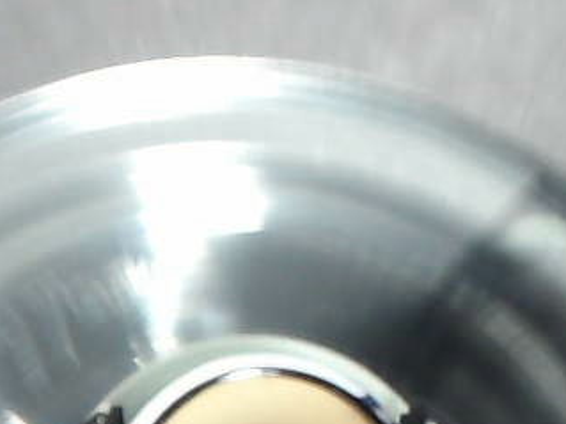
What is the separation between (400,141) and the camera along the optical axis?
0.188 m

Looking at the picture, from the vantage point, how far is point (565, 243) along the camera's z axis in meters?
0.179

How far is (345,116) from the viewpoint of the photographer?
19.1 centimetres

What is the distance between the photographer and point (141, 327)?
0.584 ft

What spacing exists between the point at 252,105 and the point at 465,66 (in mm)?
295

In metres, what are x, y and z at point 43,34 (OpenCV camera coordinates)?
(-0.131, -0.097, 0.445)

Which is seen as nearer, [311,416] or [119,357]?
[311,416]

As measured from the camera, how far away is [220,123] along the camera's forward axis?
0.607 feet

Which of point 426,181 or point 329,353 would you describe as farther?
point 426,181

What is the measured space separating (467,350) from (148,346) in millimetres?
70

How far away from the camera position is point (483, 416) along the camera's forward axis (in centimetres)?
17.2

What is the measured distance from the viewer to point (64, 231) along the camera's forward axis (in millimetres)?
175

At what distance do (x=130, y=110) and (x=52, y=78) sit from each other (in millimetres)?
262

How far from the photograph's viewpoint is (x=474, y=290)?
17.4cm

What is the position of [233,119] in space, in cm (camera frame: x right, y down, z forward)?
(-1.1, -2.1, 18.6)

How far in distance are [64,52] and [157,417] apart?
14.39 inches

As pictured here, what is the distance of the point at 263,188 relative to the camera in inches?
7.05

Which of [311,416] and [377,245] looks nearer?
[311,416]

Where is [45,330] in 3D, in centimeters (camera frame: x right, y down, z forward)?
(-5.2, 2.6, 17.3)

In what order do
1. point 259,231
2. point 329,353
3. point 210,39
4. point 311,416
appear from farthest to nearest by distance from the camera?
point 210,39 > point 259,231 > point 329,353 > point 311,416

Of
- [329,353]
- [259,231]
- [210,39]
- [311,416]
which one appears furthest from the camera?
[210,39]

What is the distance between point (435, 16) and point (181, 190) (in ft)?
1.101
